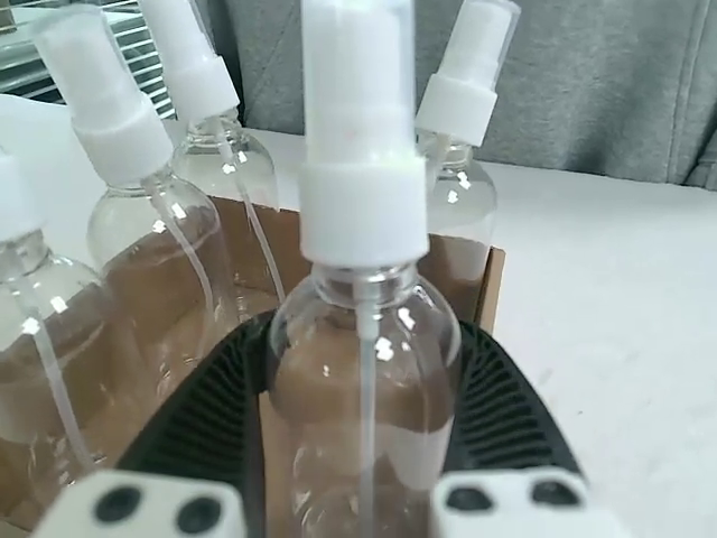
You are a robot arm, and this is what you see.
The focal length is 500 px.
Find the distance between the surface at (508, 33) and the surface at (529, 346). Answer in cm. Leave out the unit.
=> 15
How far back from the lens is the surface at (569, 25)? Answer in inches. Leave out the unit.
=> 13
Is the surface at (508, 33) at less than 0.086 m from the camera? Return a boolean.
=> false
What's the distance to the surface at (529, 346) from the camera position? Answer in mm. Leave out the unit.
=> 251
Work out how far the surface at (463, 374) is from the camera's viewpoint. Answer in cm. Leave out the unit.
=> 11
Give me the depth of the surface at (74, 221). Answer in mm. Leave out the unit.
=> 333
